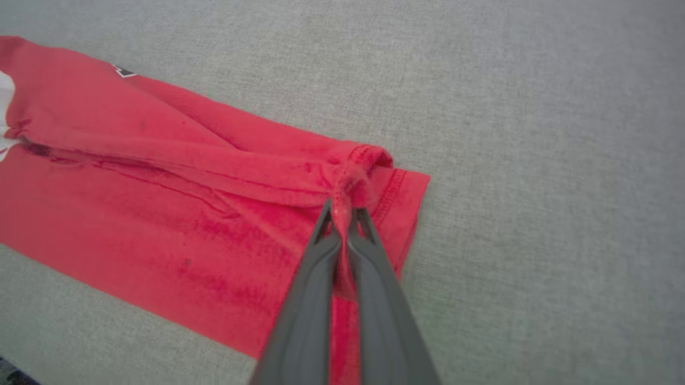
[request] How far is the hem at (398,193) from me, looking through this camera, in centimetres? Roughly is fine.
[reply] 15 centimetres
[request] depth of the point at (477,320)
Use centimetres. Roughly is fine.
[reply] 13 centimetres
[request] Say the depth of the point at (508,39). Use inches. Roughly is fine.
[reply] 7 inches
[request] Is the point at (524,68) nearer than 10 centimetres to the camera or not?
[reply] No
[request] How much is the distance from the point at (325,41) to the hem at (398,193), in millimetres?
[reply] 136 millimetres
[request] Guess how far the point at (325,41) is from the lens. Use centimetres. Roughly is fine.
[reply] 20 centimetres
